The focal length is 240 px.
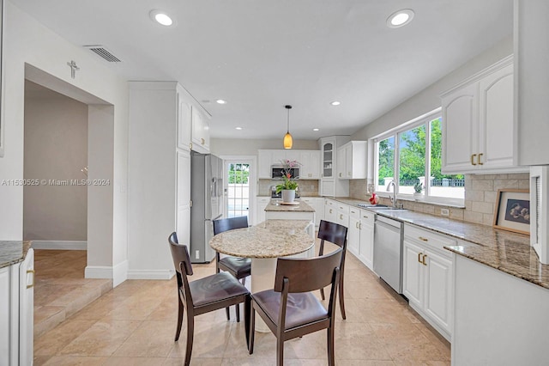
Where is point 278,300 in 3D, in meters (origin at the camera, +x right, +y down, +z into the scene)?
(0.03, 0.76, 1.57)

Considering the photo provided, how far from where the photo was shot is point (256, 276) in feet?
6.40

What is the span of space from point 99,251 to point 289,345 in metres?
2.42

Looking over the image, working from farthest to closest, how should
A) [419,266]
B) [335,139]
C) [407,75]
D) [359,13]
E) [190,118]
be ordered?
[335,139] > [190,118] > [407,75] > [419,266] > [359,13]

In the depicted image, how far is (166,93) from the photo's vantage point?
9.98 feet

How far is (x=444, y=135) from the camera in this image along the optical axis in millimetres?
2326

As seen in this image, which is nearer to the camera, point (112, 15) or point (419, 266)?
point (112, 15)

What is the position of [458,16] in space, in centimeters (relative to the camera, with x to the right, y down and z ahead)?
(132, -119, 173)

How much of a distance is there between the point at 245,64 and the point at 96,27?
1.28m

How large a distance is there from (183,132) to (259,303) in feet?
8.28

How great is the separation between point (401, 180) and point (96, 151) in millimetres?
4314

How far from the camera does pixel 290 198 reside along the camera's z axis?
3.56 metres

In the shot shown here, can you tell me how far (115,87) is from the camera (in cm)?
283

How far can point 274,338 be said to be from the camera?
195 cm

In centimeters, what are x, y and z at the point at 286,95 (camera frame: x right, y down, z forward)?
(17, -122, 339)

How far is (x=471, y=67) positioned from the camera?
7.68 ft

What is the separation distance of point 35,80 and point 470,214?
429cm

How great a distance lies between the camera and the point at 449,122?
2.26 m

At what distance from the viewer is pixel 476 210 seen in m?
2.36

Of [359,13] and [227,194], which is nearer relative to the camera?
[359,13]

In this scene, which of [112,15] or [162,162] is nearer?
[112,15]

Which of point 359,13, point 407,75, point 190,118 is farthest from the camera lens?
point 190,118

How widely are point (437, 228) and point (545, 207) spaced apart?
98cm
